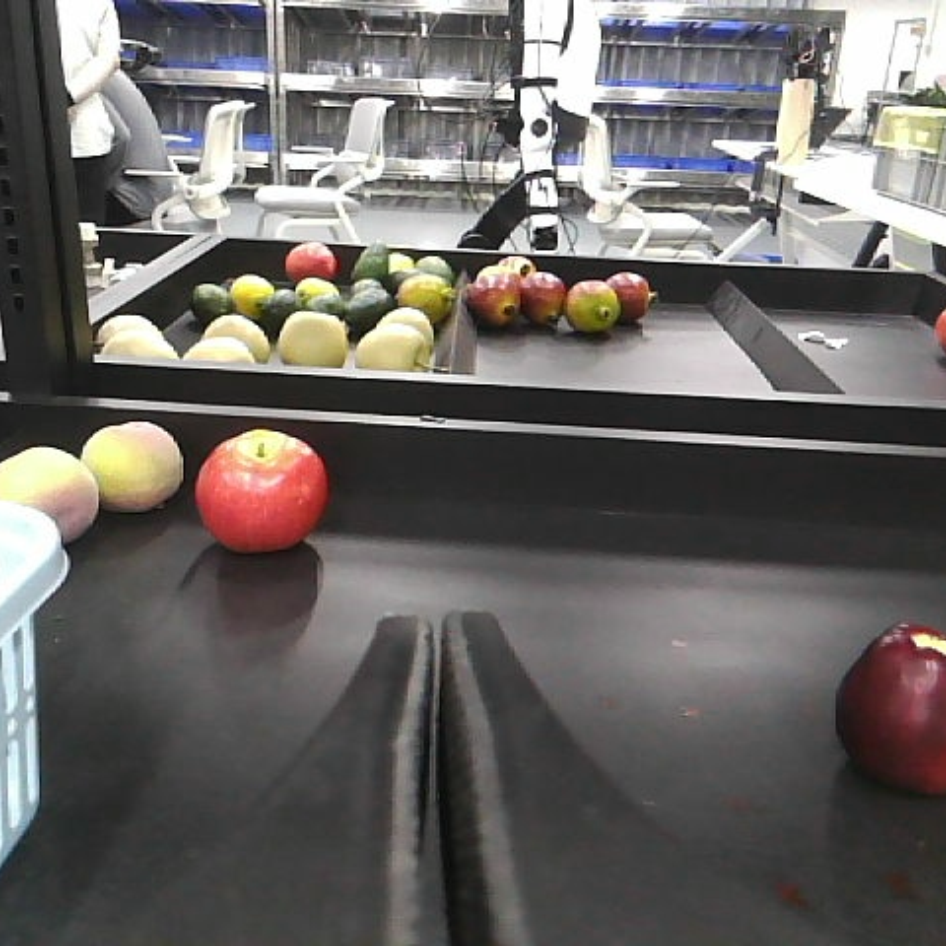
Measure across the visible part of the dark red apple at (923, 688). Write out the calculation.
True size ~ 8.4 cm
Edge pixels: (891, 786), (943, 632)
Size in the image = sqrt((943 - 891)**2 + (786 - 632)**2) = 163 px
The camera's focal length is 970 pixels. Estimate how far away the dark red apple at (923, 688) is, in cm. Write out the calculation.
Distance = focal length * true size / size in the image = 970 * 8.4 / 163 = 50.0 cm
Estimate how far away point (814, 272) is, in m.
1.577
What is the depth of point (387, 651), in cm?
10.7
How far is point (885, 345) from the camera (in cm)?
139.8
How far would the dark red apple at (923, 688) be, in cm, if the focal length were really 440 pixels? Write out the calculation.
Distance = focal length * true size / size in the image = 440 * 8.4 / 163 = 22.7 cm
